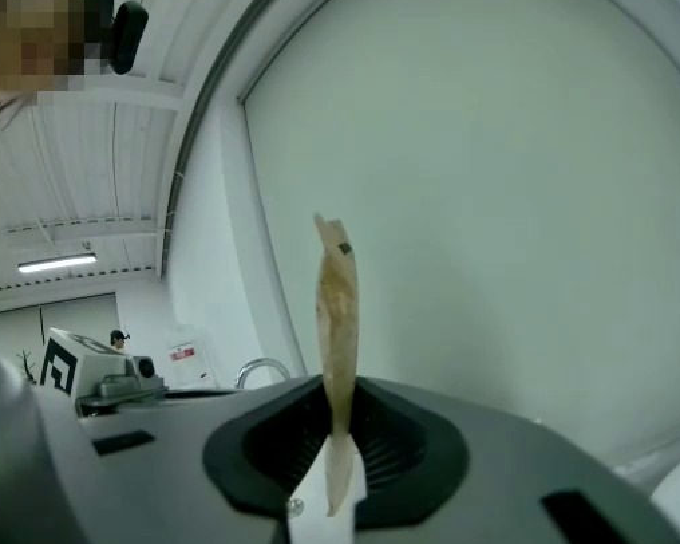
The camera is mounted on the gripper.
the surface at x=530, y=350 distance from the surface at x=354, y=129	0.729 m
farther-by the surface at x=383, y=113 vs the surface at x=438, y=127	0.083 m
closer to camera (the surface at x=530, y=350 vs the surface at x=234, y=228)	the surface at x=530, y=350
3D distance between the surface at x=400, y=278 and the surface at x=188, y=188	1.797 m
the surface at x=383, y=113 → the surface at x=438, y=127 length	0.171 m
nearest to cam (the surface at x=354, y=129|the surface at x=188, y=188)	the surface at x=354, y=129
